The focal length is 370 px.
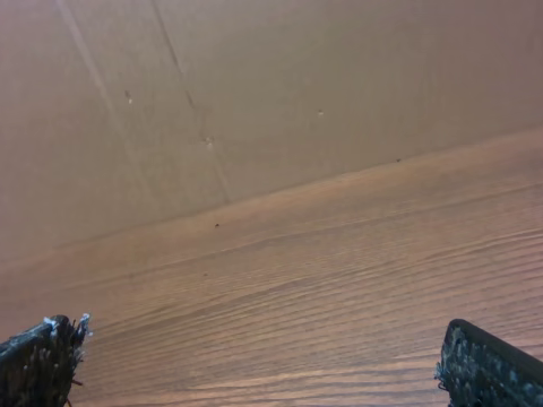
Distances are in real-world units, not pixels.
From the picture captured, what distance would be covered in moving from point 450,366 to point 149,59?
1.960 ft

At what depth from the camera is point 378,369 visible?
0.286m

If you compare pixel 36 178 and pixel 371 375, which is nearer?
pixel 371 375

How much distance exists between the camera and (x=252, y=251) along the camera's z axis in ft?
1.633

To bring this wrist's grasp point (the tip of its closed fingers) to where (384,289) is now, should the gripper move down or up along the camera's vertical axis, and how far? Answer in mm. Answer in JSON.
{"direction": "down", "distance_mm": 50}

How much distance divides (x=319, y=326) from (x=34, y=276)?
559 mm

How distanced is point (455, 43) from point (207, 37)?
36.4 centimetres

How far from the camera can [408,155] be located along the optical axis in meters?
0.605

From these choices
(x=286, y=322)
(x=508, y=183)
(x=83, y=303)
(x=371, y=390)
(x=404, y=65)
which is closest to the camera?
(x=371, y=390)

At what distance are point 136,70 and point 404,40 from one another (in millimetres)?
413

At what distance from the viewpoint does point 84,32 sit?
561 mm

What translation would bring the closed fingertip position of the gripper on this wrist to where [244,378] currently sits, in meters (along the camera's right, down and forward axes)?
(-0.022, 0.117, 0.222)

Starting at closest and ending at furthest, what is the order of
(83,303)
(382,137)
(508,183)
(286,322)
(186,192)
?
(286,322) → (508,183) → (83,303) → (382,137) → (186,192)

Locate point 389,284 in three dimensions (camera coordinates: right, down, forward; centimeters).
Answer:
(11.7, 8.0, 36.4)

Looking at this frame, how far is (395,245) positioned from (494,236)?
0.322 ft

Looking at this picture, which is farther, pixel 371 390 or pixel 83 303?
pixel 83 303

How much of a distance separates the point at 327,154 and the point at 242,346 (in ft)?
1.195

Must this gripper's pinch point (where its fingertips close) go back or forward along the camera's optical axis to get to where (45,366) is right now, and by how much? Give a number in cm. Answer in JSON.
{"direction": "back", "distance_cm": 1.9}

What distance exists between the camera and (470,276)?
1.115 ft

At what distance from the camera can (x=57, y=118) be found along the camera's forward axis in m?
0.624

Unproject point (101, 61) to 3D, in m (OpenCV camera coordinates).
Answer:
(-0.272, -0.227, 0.578)

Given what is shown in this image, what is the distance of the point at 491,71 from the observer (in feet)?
1.774

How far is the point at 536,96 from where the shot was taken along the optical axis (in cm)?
55.1

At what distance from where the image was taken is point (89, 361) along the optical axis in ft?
1.304

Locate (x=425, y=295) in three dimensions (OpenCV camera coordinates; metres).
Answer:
(0.141, 0.084, 0.337)

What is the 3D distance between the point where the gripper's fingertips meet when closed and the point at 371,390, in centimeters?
22.0
